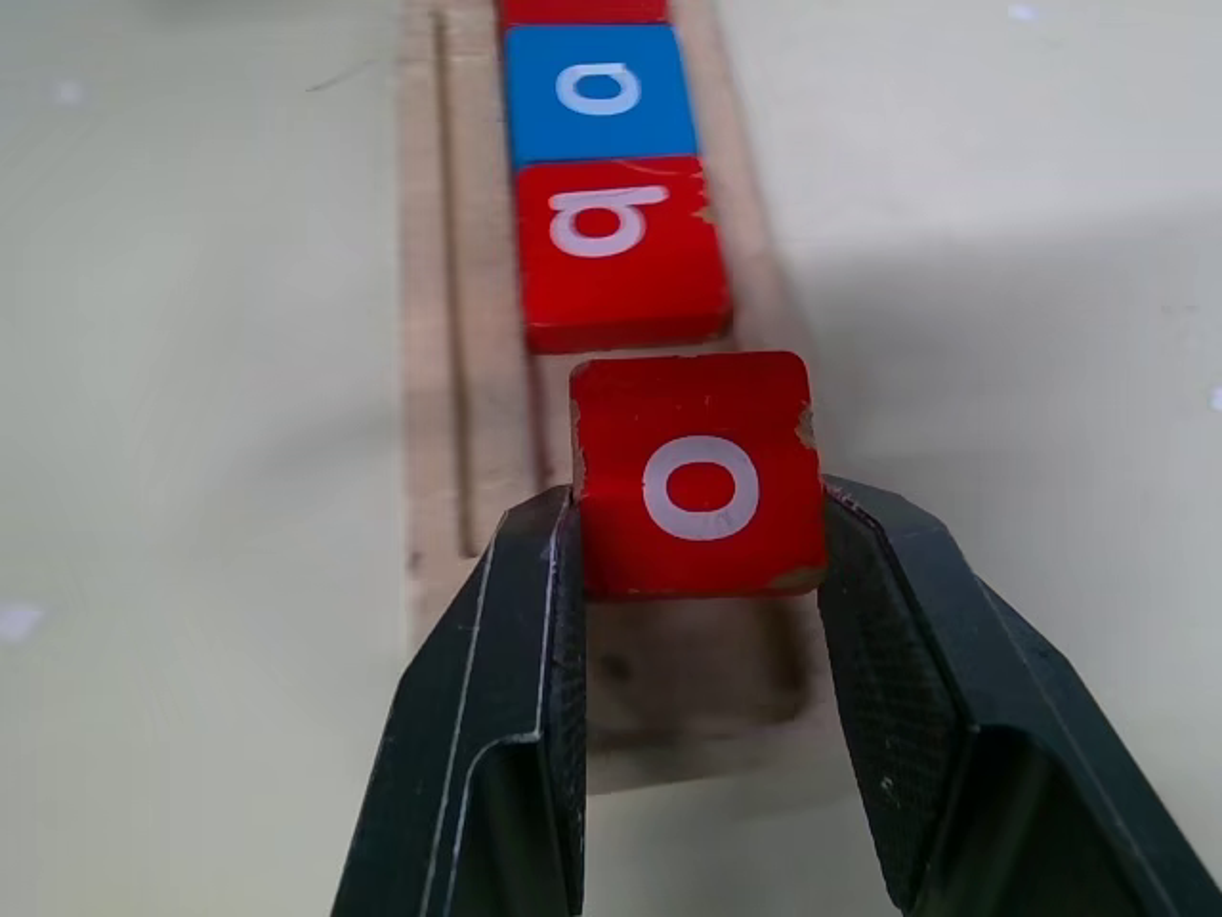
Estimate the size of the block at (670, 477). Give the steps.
True size: about 2.9 cm
Endpoints: (575, 483), (817, 470)
Size in the image = sqrt((817 - 575)^2 + (483 - 470)^2) = 242 px
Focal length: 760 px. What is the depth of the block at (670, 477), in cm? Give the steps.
Distance from the camera = focal length * true size / size in the image = 760 * 2.9 / 242 = 9.1 cm
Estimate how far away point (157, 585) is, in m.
0.099
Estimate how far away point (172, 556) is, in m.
0.101
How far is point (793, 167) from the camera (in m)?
0.130
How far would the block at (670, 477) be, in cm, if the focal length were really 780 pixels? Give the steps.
Distance from the camera = focal length * true size / size in the image = 780 * 2.9 / 242 = 9.3 cm
